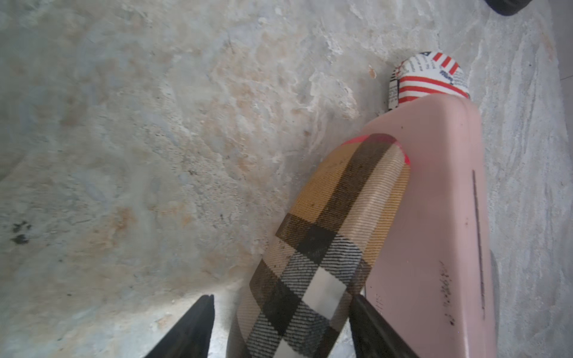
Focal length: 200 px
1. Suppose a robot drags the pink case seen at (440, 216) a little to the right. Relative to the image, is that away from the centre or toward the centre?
Away from the centre
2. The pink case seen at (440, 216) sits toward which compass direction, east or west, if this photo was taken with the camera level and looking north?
East
